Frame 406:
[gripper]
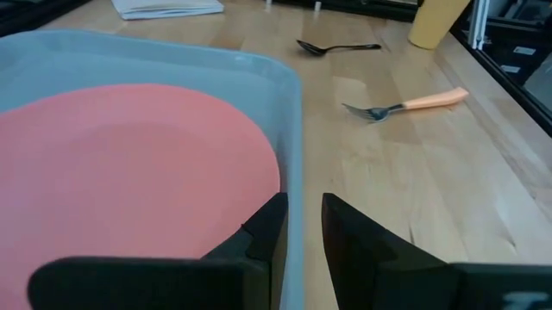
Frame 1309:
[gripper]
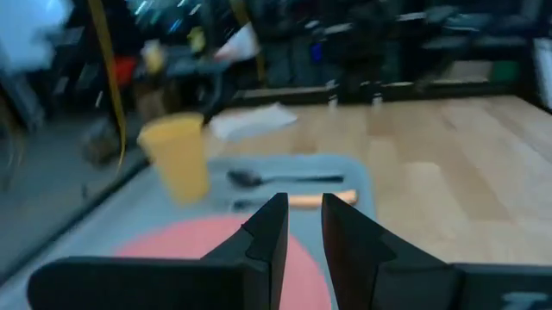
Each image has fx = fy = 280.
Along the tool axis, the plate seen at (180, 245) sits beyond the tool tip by 157mm.
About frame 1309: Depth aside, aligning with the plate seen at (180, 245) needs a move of 118mm left and 141mm down.
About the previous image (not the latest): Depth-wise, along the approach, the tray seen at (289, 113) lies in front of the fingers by 188mm.
